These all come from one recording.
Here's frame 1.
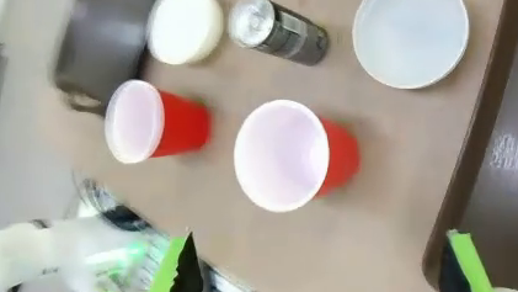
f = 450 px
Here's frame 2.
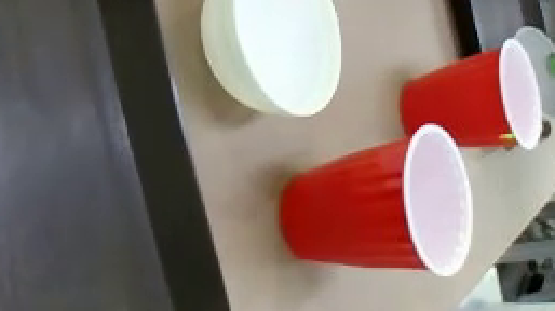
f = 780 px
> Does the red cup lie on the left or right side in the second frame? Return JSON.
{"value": "right"}
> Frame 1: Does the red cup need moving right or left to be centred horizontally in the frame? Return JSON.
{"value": "right"}
